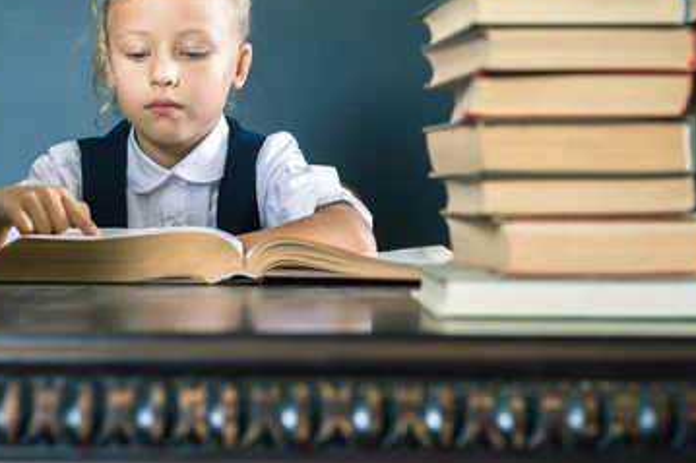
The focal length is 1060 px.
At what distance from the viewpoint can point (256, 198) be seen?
2.38 m

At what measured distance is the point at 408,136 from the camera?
292 centimetres

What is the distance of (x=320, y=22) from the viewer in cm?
284

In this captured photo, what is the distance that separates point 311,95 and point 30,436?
239cm

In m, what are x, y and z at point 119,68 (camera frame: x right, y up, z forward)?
(-0.47, 0.34, 2.16)

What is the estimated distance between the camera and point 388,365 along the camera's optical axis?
0.55m

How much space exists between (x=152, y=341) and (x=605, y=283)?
0.27 m

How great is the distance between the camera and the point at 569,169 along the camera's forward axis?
64 cm

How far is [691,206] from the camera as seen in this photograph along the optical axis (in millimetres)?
650

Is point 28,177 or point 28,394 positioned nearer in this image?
point 28,394

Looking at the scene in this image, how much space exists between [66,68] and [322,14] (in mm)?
706

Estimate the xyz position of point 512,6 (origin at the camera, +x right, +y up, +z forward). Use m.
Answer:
(0.10, 0.14, 0.64)

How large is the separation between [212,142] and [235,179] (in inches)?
4.0

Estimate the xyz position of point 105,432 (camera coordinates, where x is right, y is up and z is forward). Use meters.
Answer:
(-0.12, -0.10, 0.53)

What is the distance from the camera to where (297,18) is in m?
2.83

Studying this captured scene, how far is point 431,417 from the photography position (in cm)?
54

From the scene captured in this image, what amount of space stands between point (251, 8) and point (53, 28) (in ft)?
1.75

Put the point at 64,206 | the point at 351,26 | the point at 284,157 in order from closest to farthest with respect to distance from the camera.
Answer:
the point at 64,206 < the point at 284,157 < the point at 351,26

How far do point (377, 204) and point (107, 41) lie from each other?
3.17ft

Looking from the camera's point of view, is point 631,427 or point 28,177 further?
point 28,177

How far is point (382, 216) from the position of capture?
296 centimetres

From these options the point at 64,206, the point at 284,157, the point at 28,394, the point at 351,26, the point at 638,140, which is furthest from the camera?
the point at 351,26
